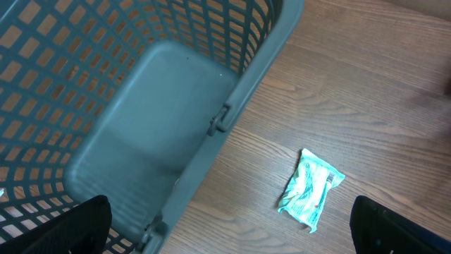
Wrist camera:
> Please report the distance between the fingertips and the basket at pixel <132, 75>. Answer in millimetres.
441 millimetres.
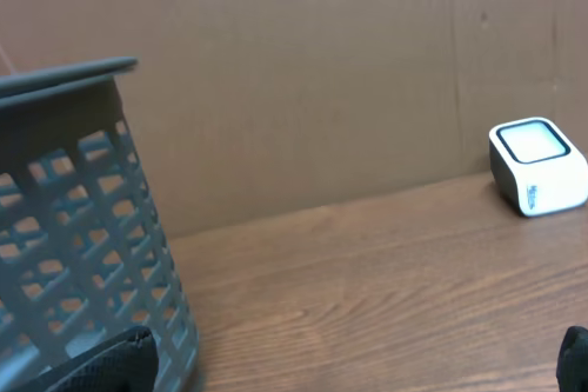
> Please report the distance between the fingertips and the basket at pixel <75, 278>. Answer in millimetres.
188 millimetres.
